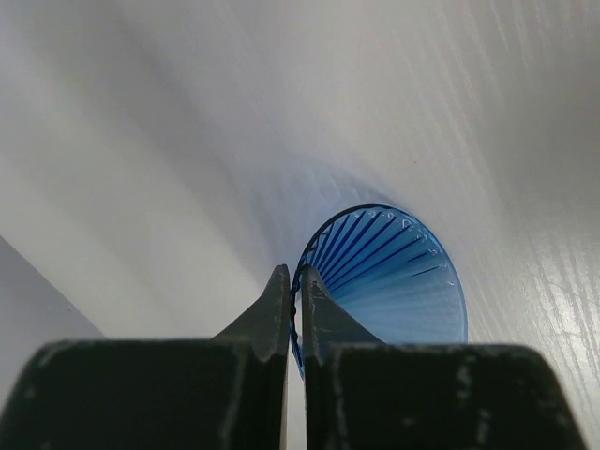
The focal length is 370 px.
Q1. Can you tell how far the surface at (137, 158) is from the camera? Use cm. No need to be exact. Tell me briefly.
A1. 21 cm.

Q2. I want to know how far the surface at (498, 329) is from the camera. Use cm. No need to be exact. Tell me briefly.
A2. Roughly 20 cm from the viewpoint.

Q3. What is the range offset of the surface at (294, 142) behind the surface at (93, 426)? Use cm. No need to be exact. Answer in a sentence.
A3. The surface at (294, 142) is 14 cm farther back.

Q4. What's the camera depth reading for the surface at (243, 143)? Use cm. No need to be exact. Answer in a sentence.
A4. It's about 18 cm away.

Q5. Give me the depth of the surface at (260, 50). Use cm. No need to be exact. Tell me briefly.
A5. 15 cm from the camera.

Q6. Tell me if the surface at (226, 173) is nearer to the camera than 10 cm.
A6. no

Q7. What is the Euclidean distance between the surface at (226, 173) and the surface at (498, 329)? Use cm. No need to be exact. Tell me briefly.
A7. 17 cm

